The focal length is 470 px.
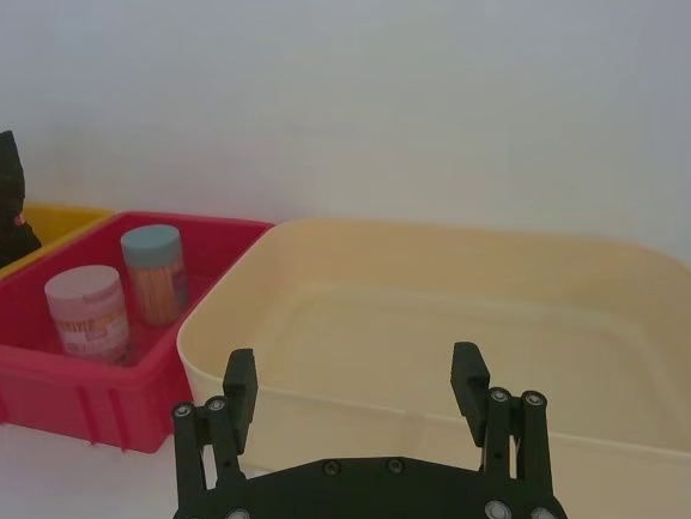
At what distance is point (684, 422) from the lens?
29.8 cm

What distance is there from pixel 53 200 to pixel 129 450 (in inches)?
14.37

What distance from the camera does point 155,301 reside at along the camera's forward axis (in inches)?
15.17

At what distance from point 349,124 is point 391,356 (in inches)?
7.75

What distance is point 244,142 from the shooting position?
1.437ft

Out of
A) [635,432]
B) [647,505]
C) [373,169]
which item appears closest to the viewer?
[647,505]

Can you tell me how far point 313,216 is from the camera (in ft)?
1.51

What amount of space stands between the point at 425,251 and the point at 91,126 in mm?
358

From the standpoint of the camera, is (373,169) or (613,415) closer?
(613,415)

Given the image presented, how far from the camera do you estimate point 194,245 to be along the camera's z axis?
47.1 centimetres

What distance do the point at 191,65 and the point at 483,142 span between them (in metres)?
0.26

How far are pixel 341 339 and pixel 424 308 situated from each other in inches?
3.09

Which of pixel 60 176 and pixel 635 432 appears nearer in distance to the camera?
pixel 635 432

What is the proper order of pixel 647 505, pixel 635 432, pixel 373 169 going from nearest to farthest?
pixel 647 505 → pixel 635 432 → pixel 373 169

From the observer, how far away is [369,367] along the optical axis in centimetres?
34.8

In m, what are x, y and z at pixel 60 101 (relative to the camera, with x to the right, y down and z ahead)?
(-0.289, -0.160, 0.463)

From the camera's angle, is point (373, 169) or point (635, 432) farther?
point (373, 169)

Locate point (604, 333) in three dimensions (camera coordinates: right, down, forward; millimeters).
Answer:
(198, 57, 367)

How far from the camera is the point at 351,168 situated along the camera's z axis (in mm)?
424

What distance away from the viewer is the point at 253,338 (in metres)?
0.36

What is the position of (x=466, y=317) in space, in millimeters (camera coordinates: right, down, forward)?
(99, 47, 389)

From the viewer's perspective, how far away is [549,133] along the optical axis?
1.196 ft

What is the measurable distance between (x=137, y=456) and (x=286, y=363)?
118 mm
